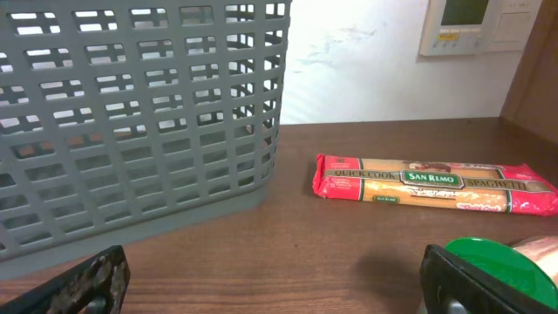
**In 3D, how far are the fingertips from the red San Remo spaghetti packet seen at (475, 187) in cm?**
37.3 cm

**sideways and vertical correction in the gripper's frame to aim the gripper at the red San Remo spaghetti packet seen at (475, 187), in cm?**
right: 25.6 cm and down: 11.6 cm

